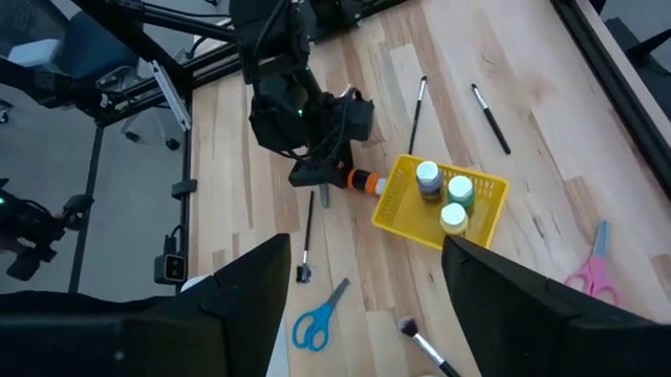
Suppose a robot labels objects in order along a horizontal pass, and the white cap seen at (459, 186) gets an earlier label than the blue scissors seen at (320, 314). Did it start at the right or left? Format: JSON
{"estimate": "right"}
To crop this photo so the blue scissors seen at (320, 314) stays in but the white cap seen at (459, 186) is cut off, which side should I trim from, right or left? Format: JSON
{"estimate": "right"}
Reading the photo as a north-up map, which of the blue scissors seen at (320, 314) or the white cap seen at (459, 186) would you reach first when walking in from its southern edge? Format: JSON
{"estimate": "the blue scissors"}
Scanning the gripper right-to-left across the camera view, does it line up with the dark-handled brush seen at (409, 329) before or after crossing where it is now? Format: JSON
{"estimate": "before"}
